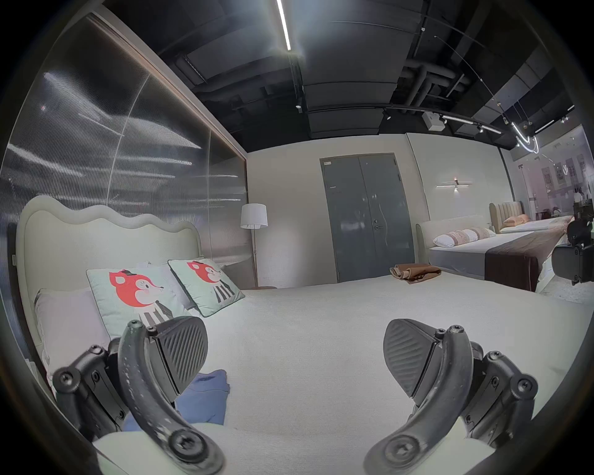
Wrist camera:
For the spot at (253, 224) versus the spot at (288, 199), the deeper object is the spot at (288, 199).
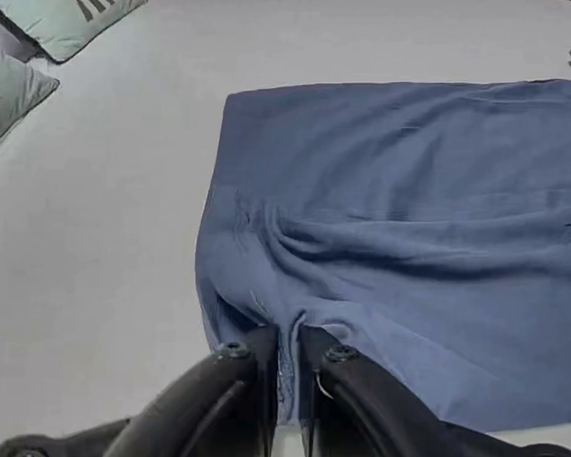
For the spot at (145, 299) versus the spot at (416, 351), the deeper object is the spot at (145, 299).
